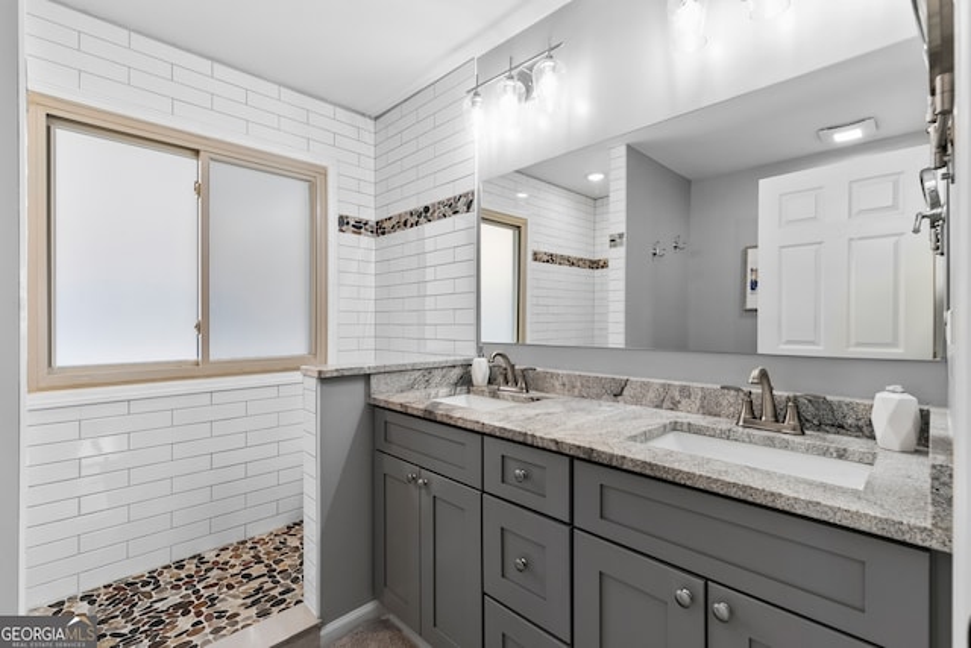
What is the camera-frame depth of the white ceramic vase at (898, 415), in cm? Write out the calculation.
Opposite edges: (896, 385), (896, 452)
Actual span across the view: about 16.8 cm
Span in the image = 452 - 385 = 67 px
Focal length: about 470 px
Depth = focal length * actual span / span in the image = 470 * 16.8 / 67 = 117.9 cm
